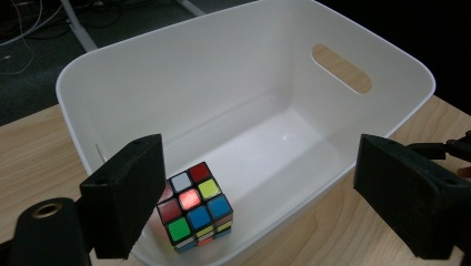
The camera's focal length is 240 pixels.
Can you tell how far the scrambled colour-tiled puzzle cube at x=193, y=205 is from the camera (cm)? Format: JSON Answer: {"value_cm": 20.6}
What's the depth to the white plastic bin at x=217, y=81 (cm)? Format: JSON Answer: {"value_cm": 29.2}
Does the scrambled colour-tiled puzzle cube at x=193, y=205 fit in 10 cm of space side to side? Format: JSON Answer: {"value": true}
